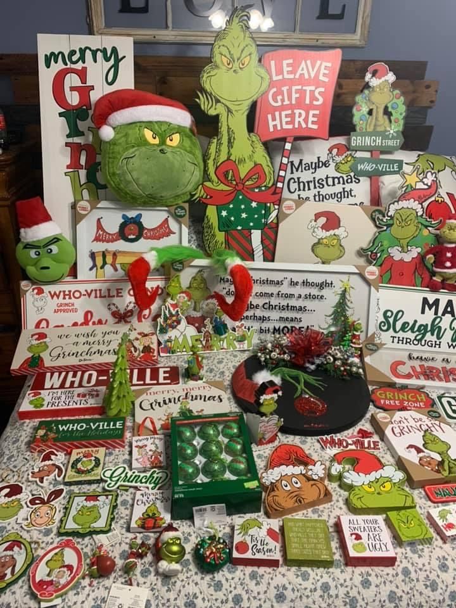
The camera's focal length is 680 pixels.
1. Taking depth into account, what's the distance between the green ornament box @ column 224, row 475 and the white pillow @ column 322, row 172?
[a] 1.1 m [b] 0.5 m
a
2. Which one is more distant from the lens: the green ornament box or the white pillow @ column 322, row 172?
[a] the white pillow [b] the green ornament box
a
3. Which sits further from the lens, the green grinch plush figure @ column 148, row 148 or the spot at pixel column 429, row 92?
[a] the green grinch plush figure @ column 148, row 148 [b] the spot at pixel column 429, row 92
b
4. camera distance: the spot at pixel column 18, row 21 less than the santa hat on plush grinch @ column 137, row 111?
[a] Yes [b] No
b
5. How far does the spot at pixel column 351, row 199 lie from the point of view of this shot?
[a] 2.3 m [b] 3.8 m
a
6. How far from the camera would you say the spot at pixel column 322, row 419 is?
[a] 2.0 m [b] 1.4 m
a
